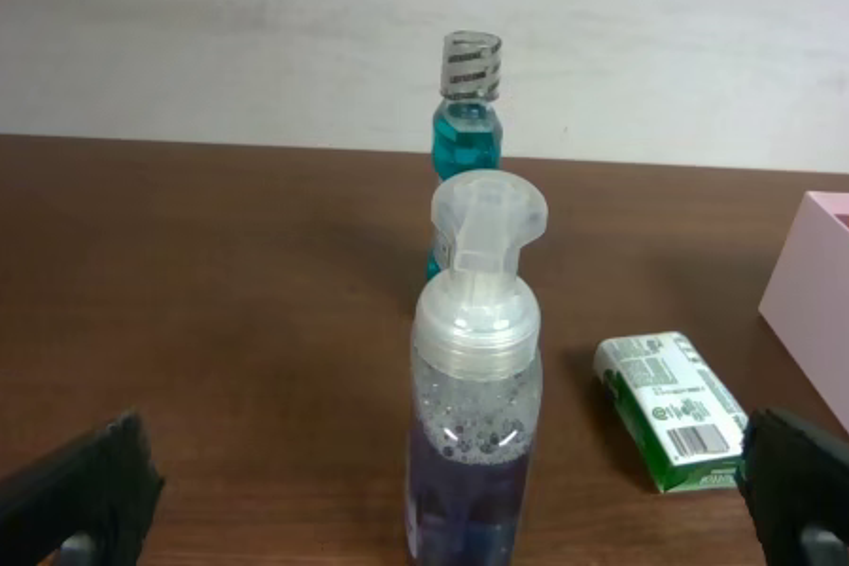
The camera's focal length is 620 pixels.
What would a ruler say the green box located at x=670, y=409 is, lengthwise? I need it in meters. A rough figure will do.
0.09
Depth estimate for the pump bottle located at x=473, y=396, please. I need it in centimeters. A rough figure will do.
18
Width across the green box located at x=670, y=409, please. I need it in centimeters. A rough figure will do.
6
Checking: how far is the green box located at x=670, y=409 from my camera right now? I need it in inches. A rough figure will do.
12
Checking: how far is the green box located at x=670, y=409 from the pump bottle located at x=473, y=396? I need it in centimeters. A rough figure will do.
16
